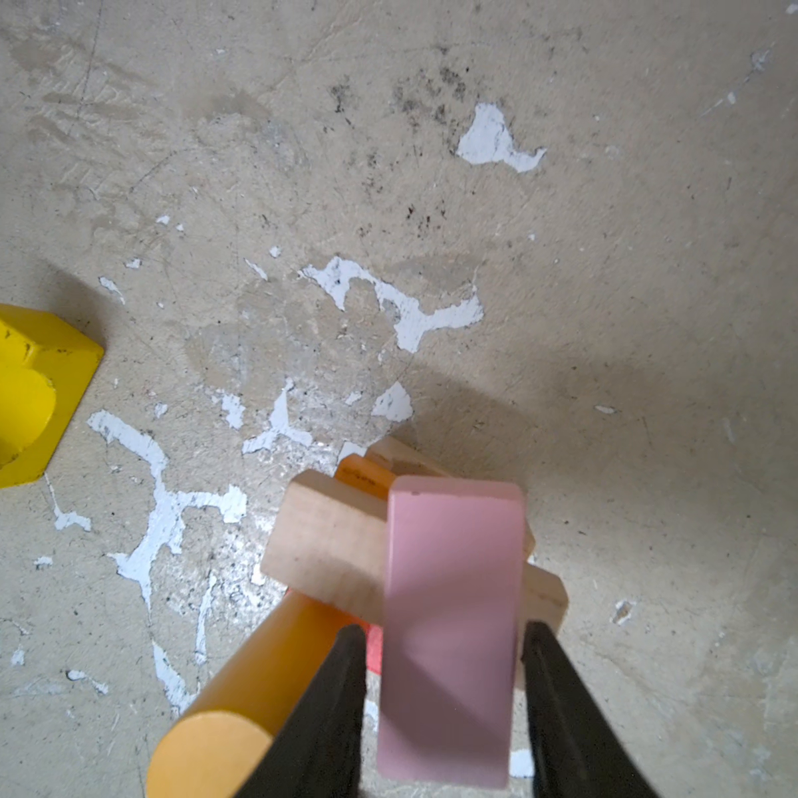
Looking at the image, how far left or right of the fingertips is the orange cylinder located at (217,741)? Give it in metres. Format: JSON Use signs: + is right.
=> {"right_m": -0.041}
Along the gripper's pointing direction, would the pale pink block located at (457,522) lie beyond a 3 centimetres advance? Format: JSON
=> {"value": false}
